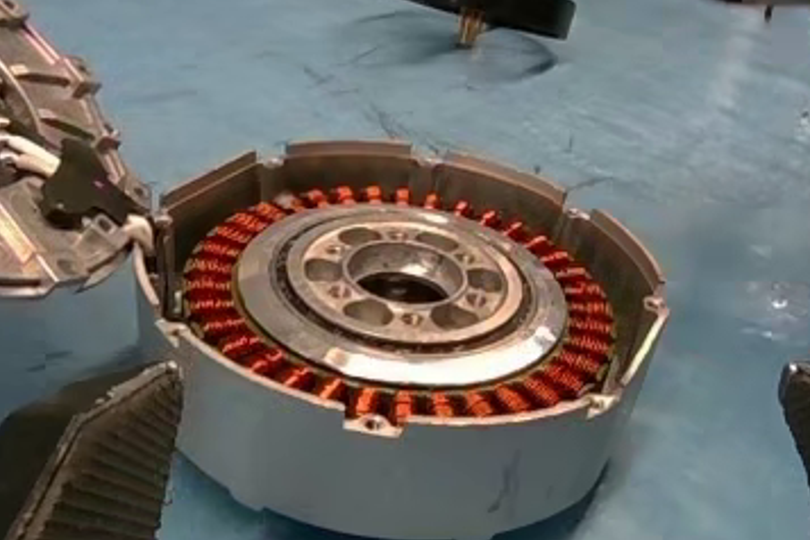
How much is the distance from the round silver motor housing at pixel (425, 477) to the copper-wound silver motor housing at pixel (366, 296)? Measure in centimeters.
3.6 cm

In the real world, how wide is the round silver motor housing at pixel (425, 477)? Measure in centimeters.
8.6 cm

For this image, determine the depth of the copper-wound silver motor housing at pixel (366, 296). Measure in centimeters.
15.7 cm

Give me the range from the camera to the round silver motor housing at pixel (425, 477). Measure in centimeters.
13.7 cm

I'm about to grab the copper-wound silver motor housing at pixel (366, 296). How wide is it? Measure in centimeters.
8.5 cm

